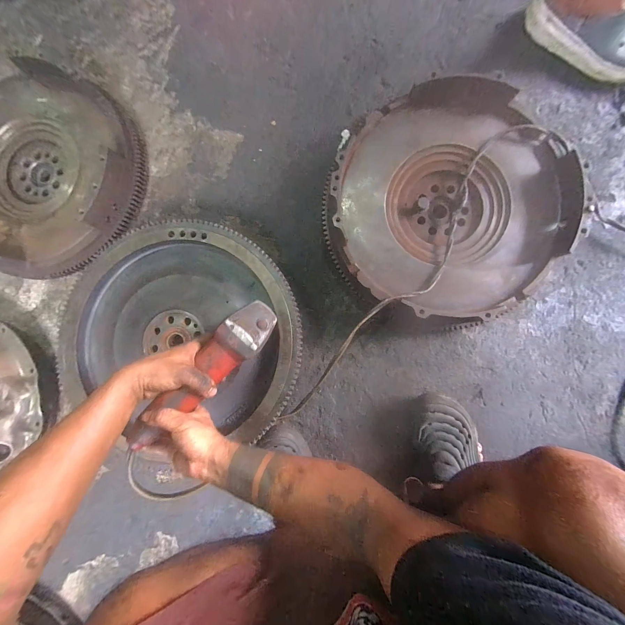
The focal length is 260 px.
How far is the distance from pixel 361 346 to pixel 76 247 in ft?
2.18

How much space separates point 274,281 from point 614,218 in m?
0.71

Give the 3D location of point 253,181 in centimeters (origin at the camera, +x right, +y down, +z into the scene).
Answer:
(-14.2, -31.3, 62.9)

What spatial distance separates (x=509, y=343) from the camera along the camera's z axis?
1.845 feet

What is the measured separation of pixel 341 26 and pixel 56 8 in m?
0.74

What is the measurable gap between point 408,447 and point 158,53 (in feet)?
3.57

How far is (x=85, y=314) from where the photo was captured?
21.03 inches

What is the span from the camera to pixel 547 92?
0.58 meters

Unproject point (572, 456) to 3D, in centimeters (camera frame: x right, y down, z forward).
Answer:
(21.9, 12.1, 22.3)

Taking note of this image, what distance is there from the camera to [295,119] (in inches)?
24.43

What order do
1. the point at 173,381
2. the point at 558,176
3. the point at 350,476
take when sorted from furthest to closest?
the point at 558,176 > the point at 173,381 > the point at 350,476

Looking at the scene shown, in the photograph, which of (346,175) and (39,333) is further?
(39,333)

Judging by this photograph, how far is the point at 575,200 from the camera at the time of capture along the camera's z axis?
47.9cm

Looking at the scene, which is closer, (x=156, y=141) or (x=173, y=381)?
(x=173, y=381)

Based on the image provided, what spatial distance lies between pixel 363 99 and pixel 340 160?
0.24m

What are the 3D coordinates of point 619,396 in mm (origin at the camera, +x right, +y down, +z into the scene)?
(622, 170, 535)

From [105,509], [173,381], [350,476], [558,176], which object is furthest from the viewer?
[105,509]

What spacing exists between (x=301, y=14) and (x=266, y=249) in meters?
0.56

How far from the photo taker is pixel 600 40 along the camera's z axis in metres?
0.52

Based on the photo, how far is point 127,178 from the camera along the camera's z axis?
1.936 ft

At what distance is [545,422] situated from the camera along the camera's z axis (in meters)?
0.55

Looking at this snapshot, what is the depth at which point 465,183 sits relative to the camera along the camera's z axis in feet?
1.73

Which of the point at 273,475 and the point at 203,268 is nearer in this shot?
the point at 273,475
